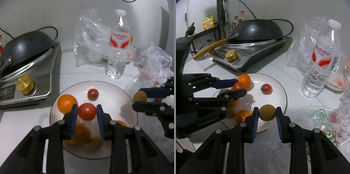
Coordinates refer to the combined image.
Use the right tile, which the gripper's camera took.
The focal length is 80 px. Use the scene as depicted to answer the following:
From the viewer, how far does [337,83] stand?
202mm

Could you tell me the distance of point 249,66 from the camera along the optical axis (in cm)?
32.8

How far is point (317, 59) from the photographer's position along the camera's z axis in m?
0.15

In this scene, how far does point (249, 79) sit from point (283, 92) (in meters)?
0.10

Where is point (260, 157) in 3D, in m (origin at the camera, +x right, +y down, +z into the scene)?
(-0.009, 0.144, 0.122)

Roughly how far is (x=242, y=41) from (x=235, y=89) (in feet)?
0.85

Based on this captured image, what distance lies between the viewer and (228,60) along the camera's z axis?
24.6 cm

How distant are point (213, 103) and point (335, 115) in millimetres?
252

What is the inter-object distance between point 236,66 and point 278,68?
175 millimetres

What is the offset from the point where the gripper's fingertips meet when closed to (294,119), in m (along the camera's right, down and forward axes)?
(0.051, 0.023, 0.008)

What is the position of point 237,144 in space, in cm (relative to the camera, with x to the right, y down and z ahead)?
(-2.1, 4.7, 5.3)

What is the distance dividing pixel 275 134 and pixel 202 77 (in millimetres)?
196

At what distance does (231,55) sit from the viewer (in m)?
0.23

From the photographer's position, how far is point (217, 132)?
0.06 m

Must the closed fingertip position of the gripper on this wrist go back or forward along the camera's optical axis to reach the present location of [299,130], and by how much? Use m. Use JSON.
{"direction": "back", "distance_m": 0.064}

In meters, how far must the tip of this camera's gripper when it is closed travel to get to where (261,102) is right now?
0.09

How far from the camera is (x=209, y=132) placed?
0.513 feet

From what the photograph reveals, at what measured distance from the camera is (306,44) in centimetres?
22.6

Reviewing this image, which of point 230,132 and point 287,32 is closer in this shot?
point 230,132

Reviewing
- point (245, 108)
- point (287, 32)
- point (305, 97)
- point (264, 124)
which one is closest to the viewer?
point (264, 124)

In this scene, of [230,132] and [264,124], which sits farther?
[264,124]

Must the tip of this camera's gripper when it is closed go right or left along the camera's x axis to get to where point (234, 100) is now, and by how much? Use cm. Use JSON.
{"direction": "left", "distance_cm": 5.9}

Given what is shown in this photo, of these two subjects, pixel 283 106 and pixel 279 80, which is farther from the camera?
pixel 279 80

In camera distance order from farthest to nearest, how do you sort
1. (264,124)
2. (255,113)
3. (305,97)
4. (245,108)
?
(305,97) > (245,108) > (264,124) > (255,113)

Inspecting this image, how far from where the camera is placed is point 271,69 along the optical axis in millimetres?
323

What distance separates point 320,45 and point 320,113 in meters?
0.16

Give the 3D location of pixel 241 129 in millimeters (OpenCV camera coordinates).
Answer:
(-21, 42, 72)
